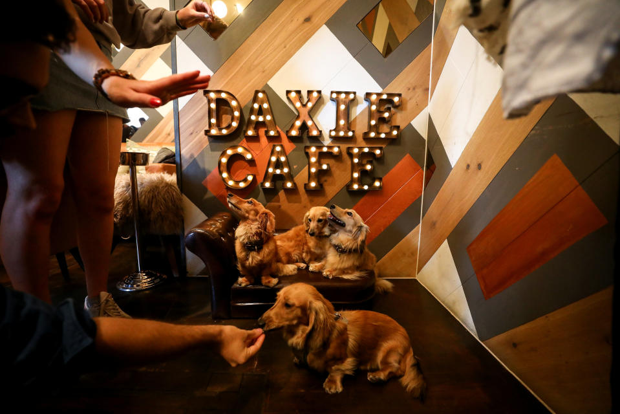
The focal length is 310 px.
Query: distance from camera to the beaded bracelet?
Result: It's about 0.70m away.
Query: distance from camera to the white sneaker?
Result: It's about 1.14m away.
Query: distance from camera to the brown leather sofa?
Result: It's about 1.40m away.
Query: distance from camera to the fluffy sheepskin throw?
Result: It's about 1.73m away.
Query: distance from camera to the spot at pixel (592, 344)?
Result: It's about 0.82m away.
